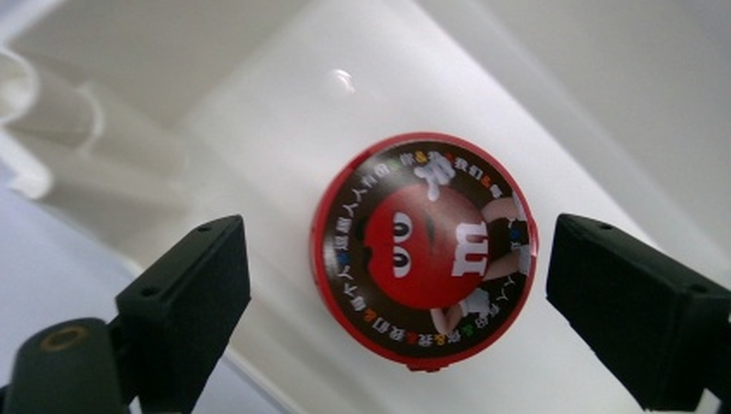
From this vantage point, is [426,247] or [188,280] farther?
[426,247]

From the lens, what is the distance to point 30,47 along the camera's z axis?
0.089 m

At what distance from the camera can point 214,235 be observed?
0.275ft

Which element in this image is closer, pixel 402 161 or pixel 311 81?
pixel 402 161

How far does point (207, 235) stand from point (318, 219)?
1.09 inches

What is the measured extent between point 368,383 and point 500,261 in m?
0.099

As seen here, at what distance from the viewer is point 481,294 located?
103 mm

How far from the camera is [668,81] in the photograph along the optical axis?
17.3cm

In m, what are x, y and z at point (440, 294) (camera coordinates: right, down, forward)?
(0.020, 0.023, 0.100)

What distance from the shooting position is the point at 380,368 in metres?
0.171

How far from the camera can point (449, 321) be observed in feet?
0.330

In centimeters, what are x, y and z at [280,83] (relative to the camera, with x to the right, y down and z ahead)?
(-3.9, -5.8, 17.5)

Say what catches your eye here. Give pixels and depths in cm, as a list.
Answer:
- red tin (426, 250): 10.0 cm

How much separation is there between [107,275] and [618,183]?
0.827 ft

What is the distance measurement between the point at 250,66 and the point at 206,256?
124mm

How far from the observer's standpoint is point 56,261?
0.505 ft

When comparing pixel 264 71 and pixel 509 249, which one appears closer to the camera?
pixel 509 249

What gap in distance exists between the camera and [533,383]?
18.4 centimetres
